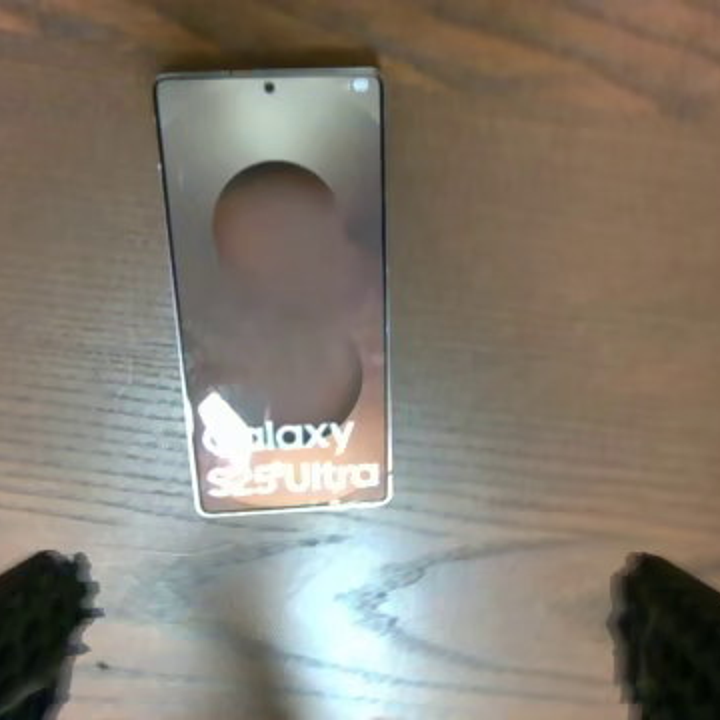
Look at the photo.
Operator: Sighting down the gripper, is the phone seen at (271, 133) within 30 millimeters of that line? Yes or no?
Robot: No.
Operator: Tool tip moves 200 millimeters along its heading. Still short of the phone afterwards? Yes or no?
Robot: No.
